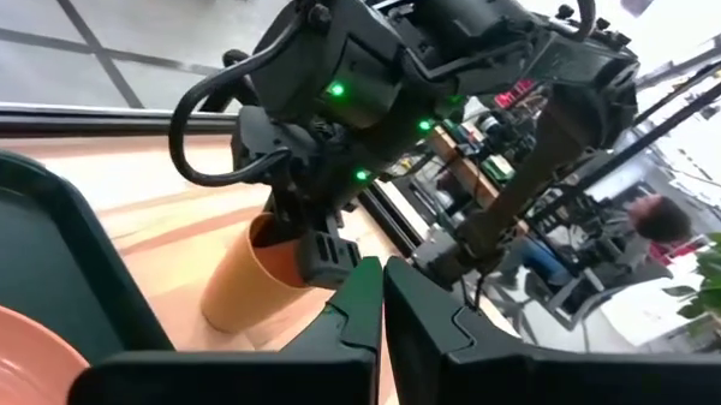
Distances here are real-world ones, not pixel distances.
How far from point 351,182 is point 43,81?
5.790ft

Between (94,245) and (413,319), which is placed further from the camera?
(94,245)

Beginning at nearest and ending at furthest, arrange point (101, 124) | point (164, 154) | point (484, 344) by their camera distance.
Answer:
1. point (484, 344)
2. point (101, 124)
3. point (164, 154)

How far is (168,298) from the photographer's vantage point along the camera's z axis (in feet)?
1.122

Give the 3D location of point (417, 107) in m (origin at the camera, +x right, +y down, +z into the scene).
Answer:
(0.033, -0.055, 0.229)

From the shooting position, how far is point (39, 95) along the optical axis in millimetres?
1407

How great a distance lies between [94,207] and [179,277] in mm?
99

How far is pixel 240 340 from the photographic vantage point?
364 mm

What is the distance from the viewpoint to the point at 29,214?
0.303 meters

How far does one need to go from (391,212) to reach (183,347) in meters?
0.481

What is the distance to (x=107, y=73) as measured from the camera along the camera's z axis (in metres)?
1.745

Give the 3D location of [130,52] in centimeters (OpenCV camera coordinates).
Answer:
(-117.8, -76.9, 197.2)

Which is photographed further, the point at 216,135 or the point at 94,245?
the point at 216,135

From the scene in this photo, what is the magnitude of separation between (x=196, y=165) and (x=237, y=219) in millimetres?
86

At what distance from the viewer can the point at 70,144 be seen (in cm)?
37.2

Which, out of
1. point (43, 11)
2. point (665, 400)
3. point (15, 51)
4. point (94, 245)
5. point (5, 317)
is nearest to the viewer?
point (665, 400)

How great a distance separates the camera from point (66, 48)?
166.9cm

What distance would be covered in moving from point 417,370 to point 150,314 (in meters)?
0.296

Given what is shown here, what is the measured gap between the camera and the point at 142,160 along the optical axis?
1.387 ft

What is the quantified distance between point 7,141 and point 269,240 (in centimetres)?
24.8

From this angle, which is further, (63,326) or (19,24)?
(19,24)

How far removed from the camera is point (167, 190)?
421 millimetres

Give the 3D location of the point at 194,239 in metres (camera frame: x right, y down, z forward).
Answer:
(-0.173, 0.039, 0.402)
